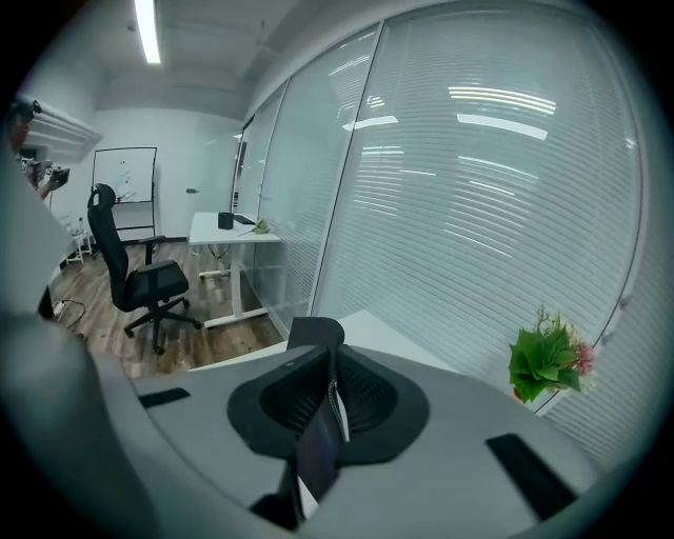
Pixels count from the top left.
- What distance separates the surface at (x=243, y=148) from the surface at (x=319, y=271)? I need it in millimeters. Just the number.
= 3789
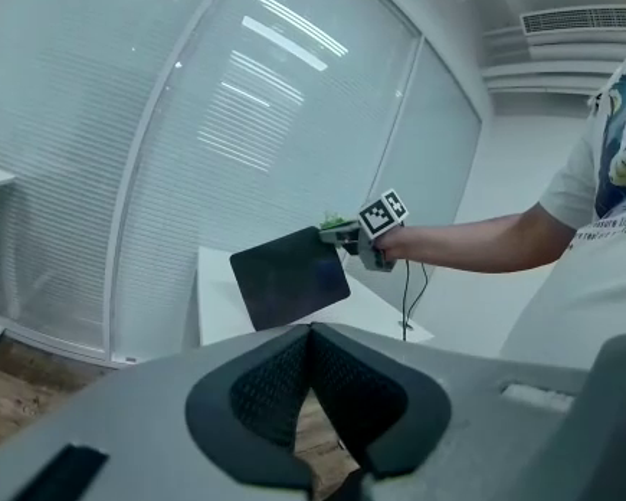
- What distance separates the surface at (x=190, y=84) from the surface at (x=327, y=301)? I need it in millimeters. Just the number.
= 900
